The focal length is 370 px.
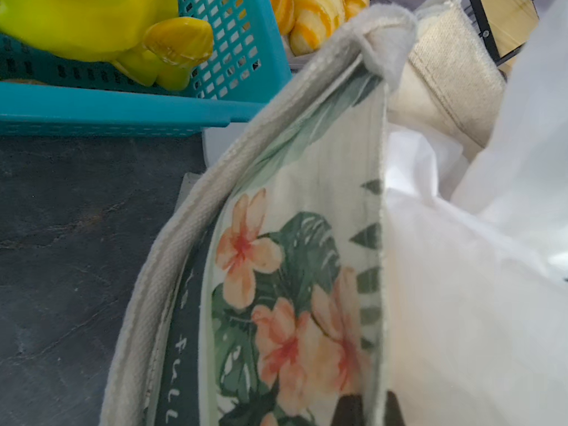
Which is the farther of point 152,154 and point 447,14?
point 152,154

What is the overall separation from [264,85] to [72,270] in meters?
0.177

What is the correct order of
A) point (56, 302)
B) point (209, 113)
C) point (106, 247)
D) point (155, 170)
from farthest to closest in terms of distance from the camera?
1. point (155, 170)
2. point (106, 247)
3. point (56, 302)
4. point (209, 113)

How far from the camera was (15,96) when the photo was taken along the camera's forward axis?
0.191 meters

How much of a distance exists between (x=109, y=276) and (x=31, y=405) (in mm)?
77

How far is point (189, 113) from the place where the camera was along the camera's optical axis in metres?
0.239

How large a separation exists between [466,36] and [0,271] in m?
0.286

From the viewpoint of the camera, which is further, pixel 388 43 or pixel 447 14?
pixel 447 14

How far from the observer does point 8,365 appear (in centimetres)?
25.1

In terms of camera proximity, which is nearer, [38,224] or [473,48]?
[473,48]

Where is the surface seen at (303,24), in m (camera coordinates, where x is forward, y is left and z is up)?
(0.446, -0.027, 0.211)

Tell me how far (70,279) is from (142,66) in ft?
0.477

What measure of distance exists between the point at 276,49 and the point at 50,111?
6.14 inches

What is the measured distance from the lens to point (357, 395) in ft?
0.271

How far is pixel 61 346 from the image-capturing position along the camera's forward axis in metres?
0.266

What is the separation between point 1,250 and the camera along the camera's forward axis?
10.46 inches

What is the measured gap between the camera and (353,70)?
10.5cm

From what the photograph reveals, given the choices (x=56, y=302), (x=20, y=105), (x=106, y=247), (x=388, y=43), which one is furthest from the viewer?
(x=106, y=247)

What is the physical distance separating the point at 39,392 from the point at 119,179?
137 mm

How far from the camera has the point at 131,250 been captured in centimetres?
30.2

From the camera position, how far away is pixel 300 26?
0.447 metres

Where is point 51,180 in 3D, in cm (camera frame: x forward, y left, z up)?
(29.0, 15.2, 2.1)

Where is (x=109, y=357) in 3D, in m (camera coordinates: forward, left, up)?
(0.274, 0.109, -0.088)
